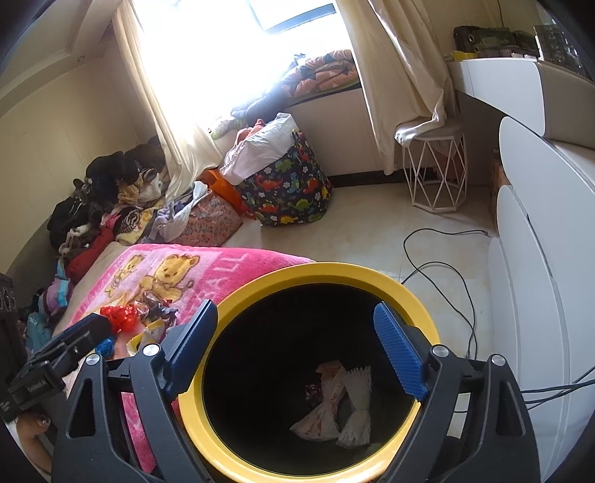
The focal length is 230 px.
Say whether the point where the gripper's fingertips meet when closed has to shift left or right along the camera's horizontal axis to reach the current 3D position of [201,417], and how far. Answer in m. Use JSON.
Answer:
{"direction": "left", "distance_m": 0.094}

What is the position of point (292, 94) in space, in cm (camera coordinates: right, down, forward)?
(-1.8, -92.9, 120.0)

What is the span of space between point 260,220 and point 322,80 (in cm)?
98.0

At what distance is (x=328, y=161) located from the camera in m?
1.427

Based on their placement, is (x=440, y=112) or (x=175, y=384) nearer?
(x=175, y=384)

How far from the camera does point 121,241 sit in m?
1.373

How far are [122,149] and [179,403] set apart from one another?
9.179ft

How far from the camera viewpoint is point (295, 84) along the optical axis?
115.9 cm

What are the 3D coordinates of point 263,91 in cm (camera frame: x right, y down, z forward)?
(-21.0, -100.0, 124.6)

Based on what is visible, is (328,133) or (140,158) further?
(140,158)

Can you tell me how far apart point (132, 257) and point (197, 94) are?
1.698 metres

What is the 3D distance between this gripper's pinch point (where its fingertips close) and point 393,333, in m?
0.058

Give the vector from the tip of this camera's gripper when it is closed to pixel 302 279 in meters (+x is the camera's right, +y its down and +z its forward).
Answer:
(0.008, 0.010, 0.165)

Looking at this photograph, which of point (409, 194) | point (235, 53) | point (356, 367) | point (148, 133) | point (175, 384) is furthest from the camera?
point (148, 133)

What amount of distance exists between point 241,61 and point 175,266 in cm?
182.5

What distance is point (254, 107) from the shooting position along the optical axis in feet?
4.259

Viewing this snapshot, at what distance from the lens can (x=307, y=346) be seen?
1.147 feet

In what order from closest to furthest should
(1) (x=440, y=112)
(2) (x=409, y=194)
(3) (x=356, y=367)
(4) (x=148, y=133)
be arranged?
(3) (x=356, y=367), (1) (x=440, y=112), (2) (x=409, y=194), (4) (x=148, y=133)

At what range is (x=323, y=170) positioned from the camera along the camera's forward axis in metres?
1.484

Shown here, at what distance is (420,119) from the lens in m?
0.858

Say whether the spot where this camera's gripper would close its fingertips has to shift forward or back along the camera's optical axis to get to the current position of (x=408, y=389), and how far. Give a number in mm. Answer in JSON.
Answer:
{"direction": "back", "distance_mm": 63}

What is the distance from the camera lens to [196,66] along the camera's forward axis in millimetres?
1518

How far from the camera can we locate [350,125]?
3.929 ft

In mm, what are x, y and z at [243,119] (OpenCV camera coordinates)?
(-375, -900, 1440)

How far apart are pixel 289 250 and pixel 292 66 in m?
1.205

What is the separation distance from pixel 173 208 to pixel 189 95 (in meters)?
1.006

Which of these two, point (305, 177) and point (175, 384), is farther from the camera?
point (305, 177)
